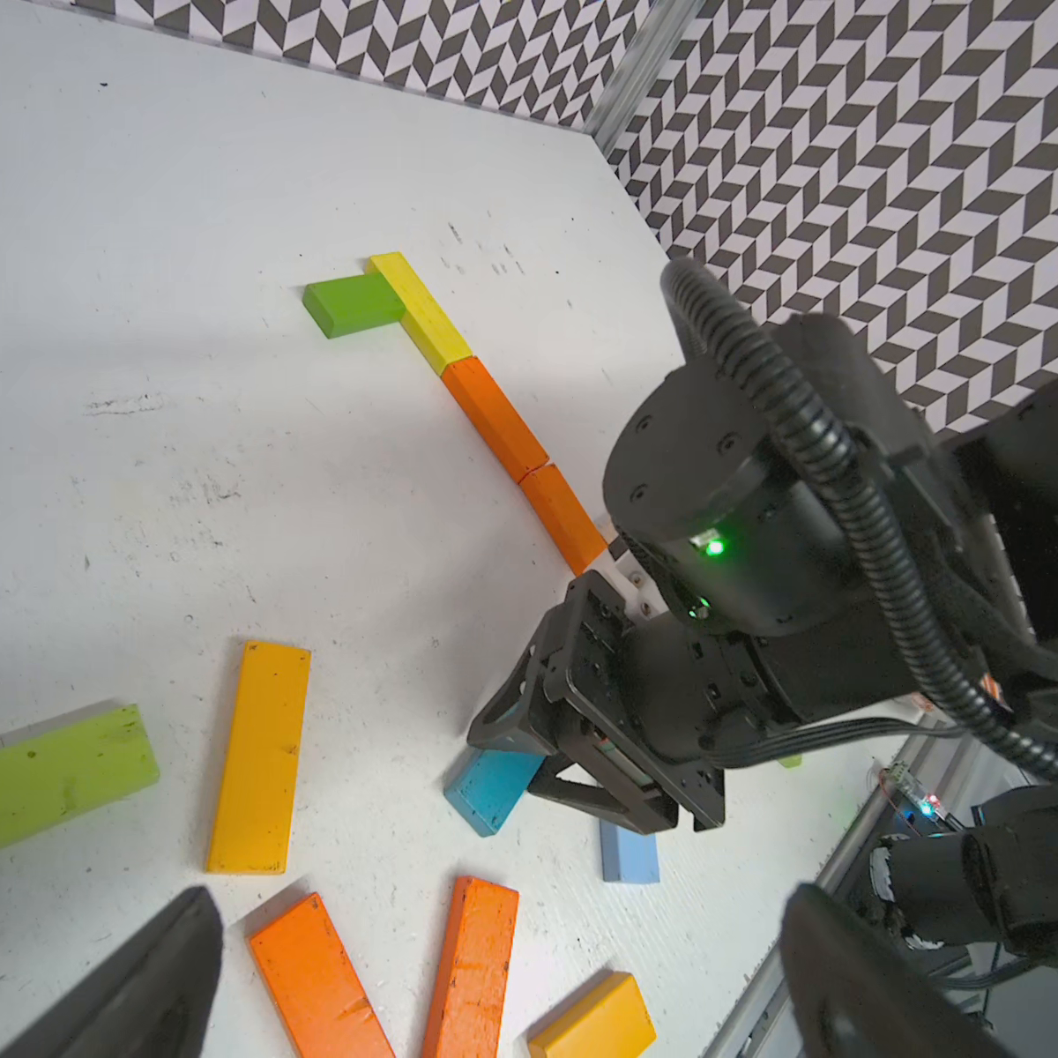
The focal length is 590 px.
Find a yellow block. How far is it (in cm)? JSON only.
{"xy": [257, 787], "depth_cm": 24.4}
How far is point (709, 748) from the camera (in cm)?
21.6
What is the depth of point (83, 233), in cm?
32.8
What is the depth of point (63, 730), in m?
0.222
